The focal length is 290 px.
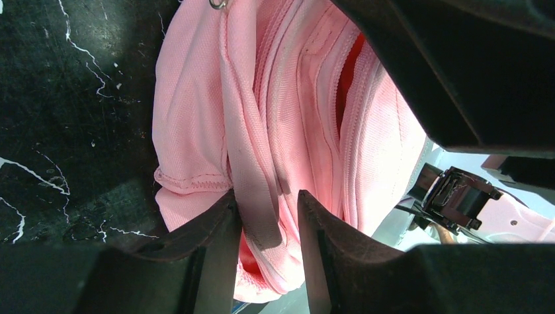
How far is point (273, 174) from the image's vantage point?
12.4 centimetres

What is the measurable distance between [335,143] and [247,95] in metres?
0.055

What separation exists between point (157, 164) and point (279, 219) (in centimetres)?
7.5

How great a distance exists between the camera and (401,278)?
39 mm

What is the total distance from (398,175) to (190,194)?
4.69 inches

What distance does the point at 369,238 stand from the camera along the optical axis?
0.083 meters

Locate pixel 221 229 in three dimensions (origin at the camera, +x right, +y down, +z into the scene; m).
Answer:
(-0.018, 0.023, 0.092)

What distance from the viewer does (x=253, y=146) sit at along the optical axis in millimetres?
113

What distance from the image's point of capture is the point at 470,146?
0.274 ft

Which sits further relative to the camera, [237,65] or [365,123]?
[365,123]

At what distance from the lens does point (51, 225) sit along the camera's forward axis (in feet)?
0.431

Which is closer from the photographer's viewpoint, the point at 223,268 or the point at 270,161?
the point at 223,268

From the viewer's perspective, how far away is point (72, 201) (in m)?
0.133

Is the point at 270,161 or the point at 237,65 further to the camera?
the point at 270,161

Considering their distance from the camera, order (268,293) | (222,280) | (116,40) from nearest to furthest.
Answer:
(222,280) → (116,40) → (268,293)

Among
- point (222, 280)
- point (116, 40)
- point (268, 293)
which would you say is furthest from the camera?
point (268, 293)

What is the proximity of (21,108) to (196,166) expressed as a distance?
6.9 cm

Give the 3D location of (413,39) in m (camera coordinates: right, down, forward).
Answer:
(0.037, -0.032, 0.078)

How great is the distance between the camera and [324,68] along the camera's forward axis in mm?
124

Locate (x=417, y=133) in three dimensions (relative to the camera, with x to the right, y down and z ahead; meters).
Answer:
(0.078, -0.013, 0.159)

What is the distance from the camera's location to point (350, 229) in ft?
0.302

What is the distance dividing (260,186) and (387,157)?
2.87 inches

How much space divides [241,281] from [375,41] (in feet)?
0.427
